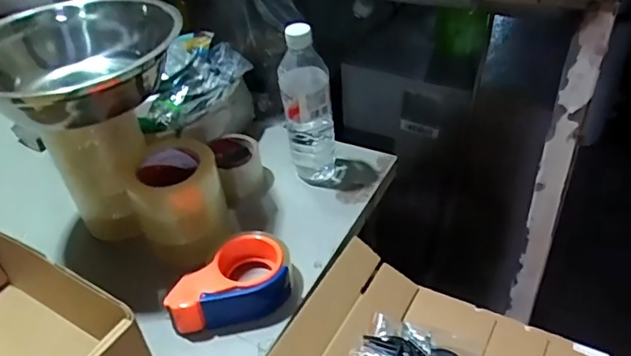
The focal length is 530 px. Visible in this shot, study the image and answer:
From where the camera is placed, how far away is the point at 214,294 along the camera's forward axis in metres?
0.581

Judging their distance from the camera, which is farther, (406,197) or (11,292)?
(406,197)

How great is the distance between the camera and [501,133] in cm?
84.7

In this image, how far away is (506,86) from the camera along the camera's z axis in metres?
0.767

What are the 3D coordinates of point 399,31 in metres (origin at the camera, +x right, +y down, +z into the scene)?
(0.190, -0.333, 1.203)

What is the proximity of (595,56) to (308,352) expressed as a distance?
1.549ft

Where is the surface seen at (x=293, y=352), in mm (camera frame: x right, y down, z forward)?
(-26, 210, 641)

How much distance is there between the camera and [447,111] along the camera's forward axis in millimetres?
858

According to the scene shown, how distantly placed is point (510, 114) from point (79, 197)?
63.0cm

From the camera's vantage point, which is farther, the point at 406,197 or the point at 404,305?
the point at 406,197

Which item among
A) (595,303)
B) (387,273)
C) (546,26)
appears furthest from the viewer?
(595,303)

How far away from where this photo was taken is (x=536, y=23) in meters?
0.620

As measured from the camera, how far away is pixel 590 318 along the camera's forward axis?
1.464 meters

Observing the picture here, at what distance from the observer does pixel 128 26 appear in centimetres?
67.7

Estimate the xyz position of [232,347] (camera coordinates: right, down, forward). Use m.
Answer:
(-0.091, 0.187, 0.585)

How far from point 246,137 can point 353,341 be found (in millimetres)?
338

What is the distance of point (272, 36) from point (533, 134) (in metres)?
0.531

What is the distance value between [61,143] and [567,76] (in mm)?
593

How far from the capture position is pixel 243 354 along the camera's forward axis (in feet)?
1.896

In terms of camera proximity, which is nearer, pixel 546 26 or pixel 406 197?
pixel 546 26

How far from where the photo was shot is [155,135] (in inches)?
29.63

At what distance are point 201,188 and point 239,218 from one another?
0.109 metres

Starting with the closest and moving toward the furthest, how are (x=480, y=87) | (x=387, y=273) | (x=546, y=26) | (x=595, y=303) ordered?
1. (x=546, y=26)
2. (x=387, y=273)
3. (x=480, y=87)
4. (x=595, y=303)
